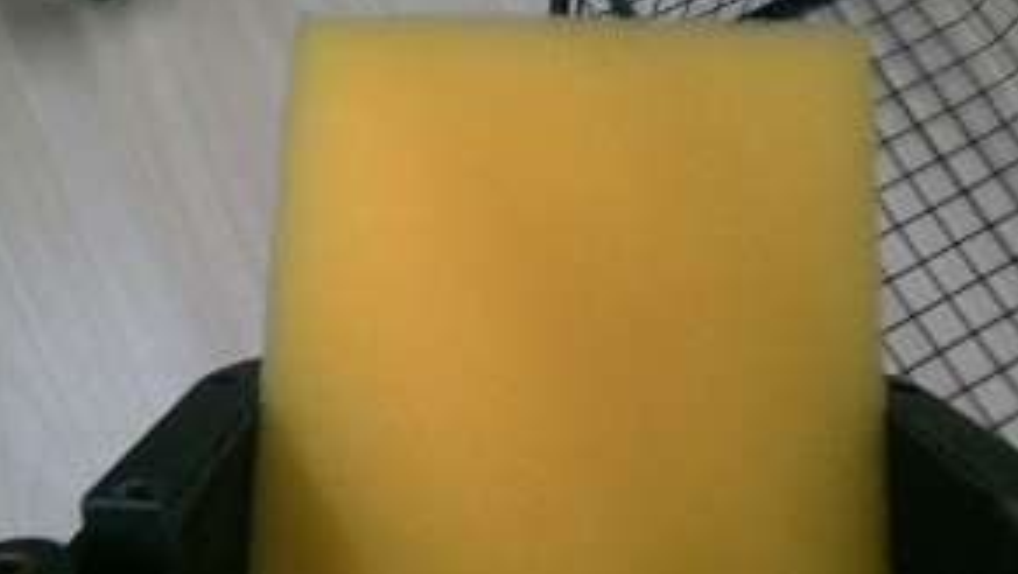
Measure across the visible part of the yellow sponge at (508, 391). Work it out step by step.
Actual span: about 6.8 cm
Edge pixels: (264, 391), (883, 391)
Span in the image = 883 - 264 = 619 px
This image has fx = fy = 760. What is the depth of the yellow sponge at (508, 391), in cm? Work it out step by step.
Depth = focal length * actual span / span in the image = 760 * 6.8 / 619 = 8.3 cm
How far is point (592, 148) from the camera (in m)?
0.084
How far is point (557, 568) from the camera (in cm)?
7.9
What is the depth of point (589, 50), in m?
0.085
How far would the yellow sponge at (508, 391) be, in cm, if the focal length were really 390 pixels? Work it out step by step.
Depth = focal length * actual span / span in the image = 390 * 6.8 / 619 = 4.3 cm
